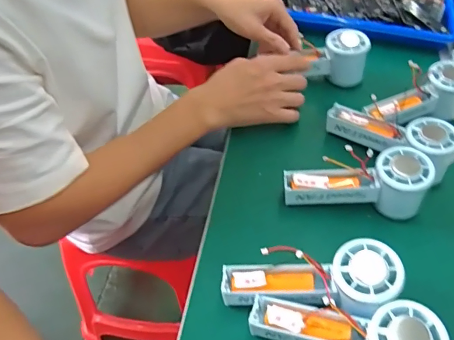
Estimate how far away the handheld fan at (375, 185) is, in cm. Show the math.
Edge pixels: (283, 182), (432, 182)
Actual size ≈ 15.8 cm
Size in pixels = 432 - 283 = 149 px
Focal length ≈ 420 px
Depth = focal length × actual size / size in pixels = 420 × 15.8 / 149 = 44.5 cm
